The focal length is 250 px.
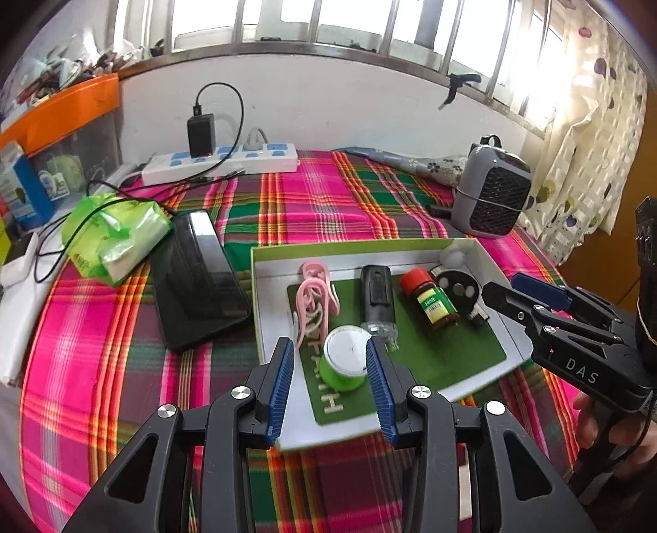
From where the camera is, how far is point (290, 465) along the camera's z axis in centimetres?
12.3

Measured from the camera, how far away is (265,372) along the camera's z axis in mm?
90

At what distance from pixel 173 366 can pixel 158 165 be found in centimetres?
32.9

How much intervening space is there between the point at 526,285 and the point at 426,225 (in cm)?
16.3

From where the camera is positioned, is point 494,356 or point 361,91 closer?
point 494,356

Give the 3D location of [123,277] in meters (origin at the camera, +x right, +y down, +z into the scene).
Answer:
(-0.189, -0.002, 0.179)

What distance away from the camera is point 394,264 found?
244mm

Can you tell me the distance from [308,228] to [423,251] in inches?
4.87

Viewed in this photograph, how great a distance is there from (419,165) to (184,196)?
15.75 inches

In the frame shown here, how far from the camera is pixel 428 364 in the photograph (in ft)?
0.59

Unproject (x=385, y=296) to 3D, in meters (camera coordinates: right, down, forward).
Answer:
(0.045, 0.013, 0.192)

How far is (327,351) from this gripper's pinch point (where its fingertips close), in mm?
17

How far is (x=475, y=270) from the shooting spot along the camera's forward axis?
256mm

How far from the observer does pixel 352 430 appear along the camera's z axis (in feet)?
0.46

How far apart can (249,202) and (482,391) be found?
32.1 centimetres

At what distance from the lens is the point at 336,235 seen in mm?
273

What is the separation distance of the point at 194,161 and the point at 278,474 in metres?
0.40

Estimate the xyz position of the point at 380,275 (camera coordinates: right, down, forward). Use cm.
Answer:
(4.4, -0.3, 20.9)

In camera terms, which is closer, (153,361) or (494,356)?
(153,361)

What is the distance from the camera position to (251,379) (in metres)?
0.09

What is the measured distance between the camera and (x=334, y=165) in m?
0.41

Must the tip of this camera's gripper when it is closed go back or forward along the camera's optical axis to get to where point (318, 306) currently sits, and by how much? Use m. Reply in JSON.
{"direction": "forward", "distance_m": 0.047}

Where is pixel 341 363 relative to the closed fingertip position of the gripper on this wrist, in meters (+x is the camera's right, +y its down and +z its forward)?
(0.008, 0.014, 0.009)

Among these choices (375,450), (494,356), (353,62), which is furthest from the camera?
(353,62)

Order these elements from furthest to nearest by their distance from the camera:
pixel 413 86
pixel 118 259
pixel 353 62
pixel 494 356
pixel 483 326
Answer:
pixel 413 86 → pixel 353 62 → pixel 483 326 → pixel 494 356 → pixel 118 259

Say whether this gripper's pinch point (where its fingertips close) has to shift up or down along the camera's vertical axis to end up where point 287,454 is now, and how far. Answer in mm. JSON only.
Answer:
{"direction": "down", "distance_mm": 73}

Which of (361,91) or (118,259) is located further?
(361,91)
